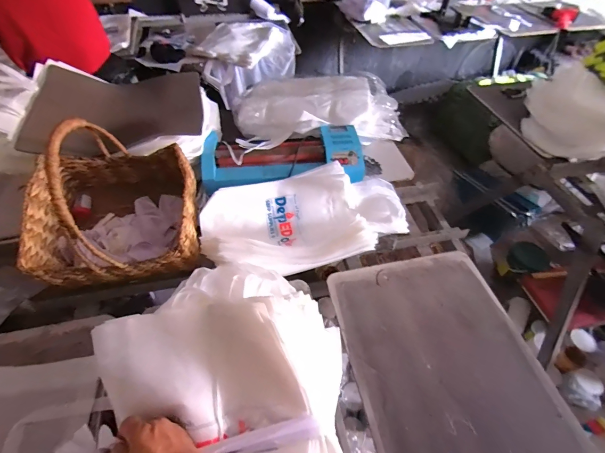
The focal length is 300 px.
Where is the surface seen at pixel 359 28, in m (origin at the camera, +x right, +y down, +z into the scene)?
(0.399, -1.381, 2.111)

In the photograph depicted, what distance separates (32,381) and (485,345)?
0.954 metres

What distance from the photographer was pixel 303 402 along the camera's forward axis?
44.0 cm

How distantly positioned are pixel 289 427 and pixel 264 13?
252.3 cm

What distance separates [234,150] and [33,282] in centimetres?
63.1

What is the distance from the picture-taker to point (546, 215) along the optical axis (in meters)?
1.924

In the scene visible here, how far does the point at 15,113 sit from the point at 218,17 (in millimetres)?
1838

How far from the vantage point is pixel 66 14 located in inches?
45.17

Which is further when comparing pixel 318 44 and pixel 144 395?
pixel 318 44

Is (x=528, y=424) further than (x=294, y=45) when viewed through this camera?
No

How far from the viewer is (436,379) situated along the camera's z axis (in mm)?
633

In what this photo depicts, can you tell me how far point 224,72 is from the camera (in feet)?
5.720

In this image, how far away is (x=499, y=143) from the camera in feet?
6.523

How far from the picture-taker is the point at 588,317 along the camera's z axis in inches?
56.79

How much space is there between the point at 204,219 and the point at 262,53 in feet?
4.409

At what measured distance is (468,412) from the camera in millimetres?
593

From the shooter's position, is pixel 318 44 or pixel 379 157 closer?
pixel 379 157

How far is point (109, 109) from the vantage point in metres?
0.887

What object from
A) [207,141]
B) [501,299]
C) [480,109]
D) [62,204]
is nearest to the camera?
[62,204]

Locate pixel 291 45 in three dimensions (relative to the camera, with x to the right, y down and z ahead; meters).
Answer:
(-0.066, -1.088, 1.820)

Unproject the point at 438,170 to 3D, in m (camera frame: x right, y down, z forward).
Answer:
(0.974, -0.400, 2.179)

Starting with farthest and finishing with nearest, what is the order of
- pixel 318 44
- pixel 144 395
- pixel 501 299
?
1. pixel 318 44
2. pixel 501 299
3. pixel 144 395

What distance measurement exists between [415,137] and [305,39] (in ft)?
3.858
